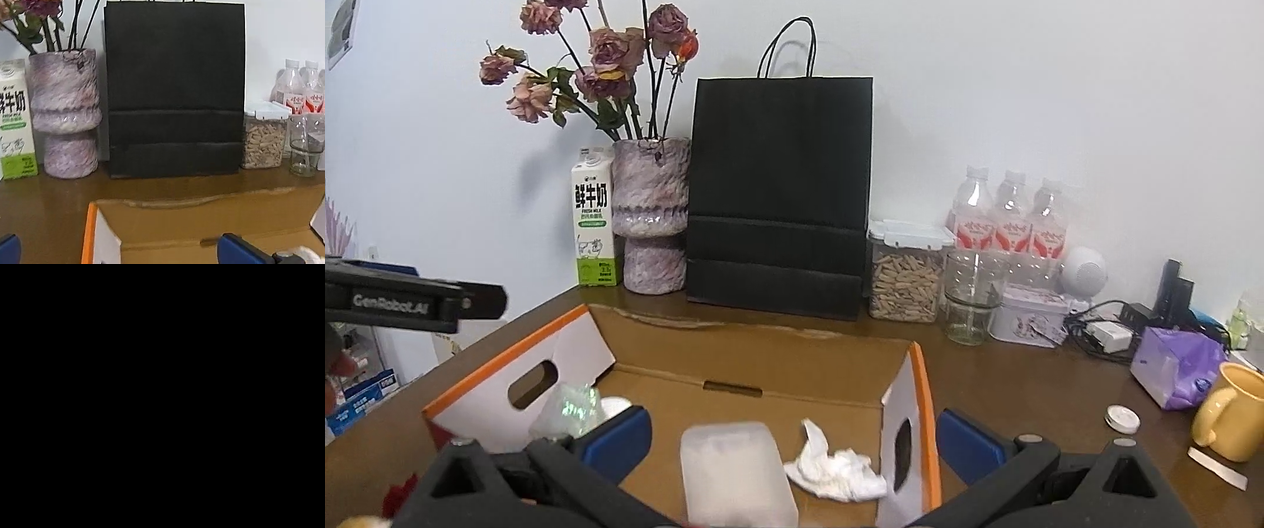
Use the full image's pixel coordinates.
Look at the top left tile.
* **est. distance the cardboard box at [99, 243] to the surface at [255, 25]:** 22.8 inches.
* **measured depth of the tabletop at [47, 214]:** 17.7 inches.
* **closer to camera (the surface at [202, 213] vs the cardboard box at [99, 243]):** The cardboard box at [99, 243].
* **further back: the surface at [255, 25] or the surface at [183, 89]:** The surface at [255, 25].
